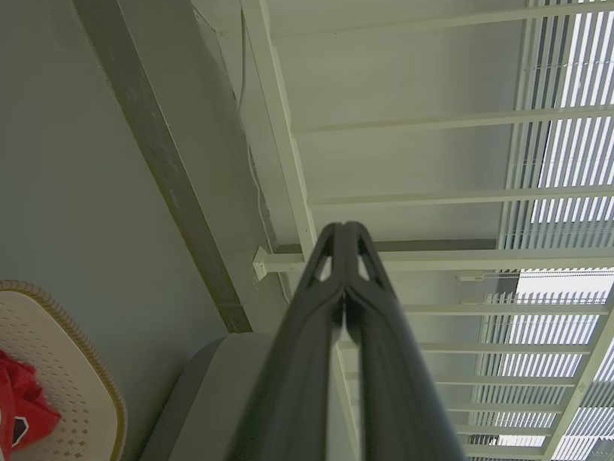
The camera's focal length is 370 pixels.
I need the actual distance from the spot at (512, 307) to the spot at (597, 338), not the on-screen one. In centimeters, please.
About 26.4 centimeters, straight-line.

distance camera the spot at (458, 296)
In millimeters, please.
It's 1139 millimeters away.

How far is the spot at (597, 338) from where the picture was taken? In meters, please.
I'd say 0.994 meters.

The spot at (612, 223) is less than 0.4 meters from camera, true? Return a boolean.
False

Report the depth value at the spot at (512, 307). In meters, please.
Approximately 1.015 meters.

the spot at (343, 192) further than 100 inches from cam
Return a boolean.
False

